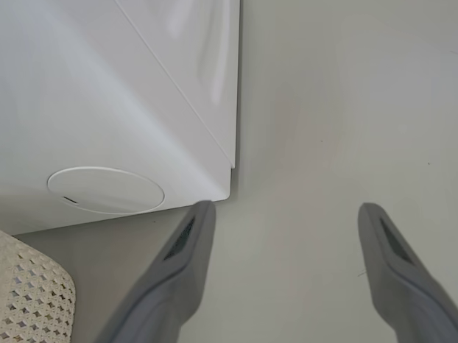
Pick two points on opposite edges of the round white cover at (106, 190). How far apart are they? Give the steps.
Physical size ≈ 10.8 cm
Edge pixels: (47, 183), (164, 198)
Size in the image = √((164 − 47)² + (198 − 183)²) = 118 px
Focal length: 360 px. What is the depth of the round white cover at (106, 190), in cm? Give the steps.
Depth = focal length × physical size / size in the image = 360 × 10.8 / 118 = 32.9 cm
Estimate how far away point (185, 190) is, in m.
0.356
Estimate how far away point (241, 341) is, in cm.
32.0
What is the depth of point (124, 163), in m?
0.311
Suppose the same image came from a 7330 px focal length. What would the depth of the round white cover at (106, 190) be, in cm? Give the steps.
Depth = focal length × physical size / size in the image = 7330 × 10.8 / 118 = 670.9 cm
